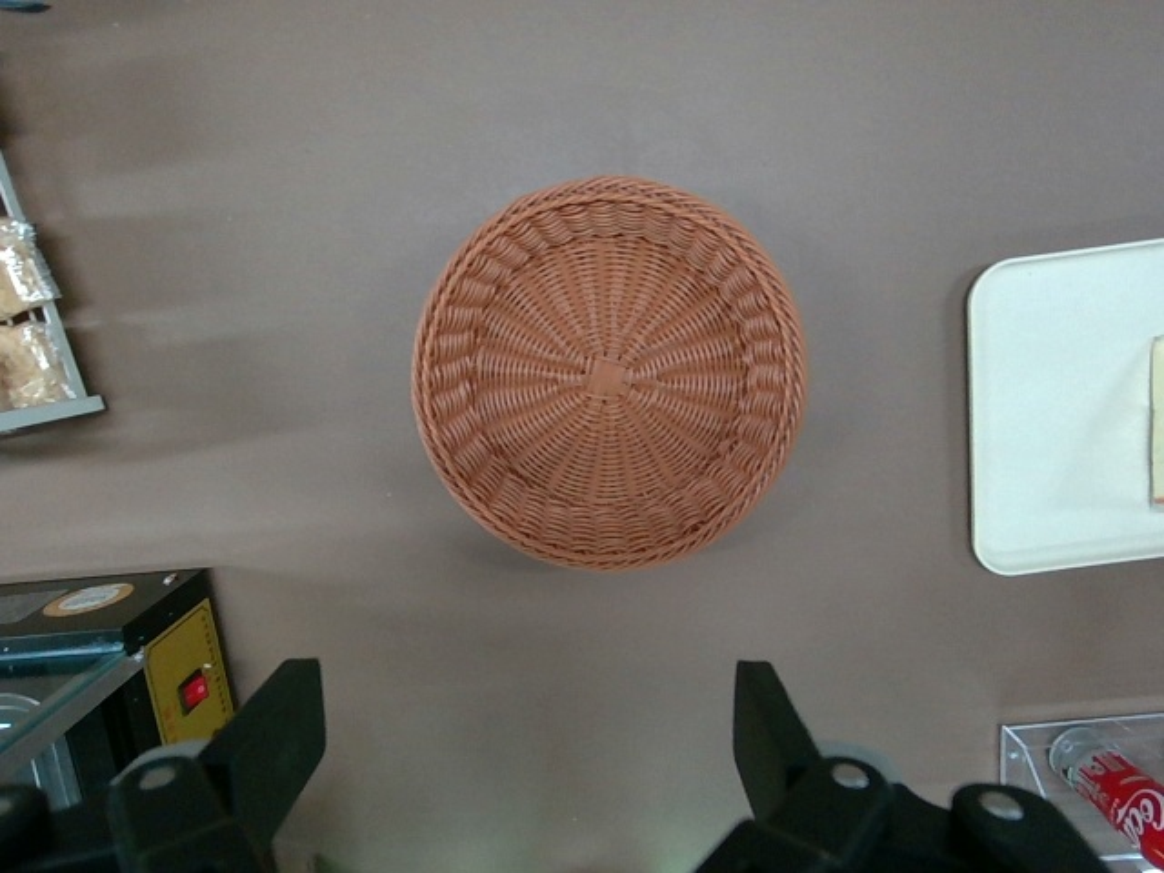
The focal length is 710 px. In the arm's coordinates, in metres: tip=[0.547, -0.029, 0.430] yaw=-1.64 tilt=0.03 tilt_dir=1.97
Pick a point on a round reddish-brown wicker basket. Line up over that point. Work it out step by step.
Round reddish-brown wicker basket: at (608, 364)
Spot straight below the gripper: (580, 419)
Offset right in the picture ≈ 0.023 m
Offset up in the picture ≈ 0.044 m
Picture right, in the arm's axes = (cos(yaw), sin(yaw)) = (cos(-1.64), sin(-1.64)) = (-0.069, -0.998)
Picture up, in the arm's axes = (-sin(yaw), cos(yaw)) = (0.998, -0.069)
Move = offset right * picture right + offset up * picture up = 0.023 * (-0.069, -0.998) + 0.044 * (0.998, -0.069) = (0.042, -0.026) m
Goal = tip + move = (0.547, -0.029) + (0.042, -0.026) = (0.589, -0.055) m
Length of the move = sqrt(0.042^2 + (-0.026)^2) = 0.049 m
Lined up already (within 0.02 m)? 0.049 >= 0.02, so no
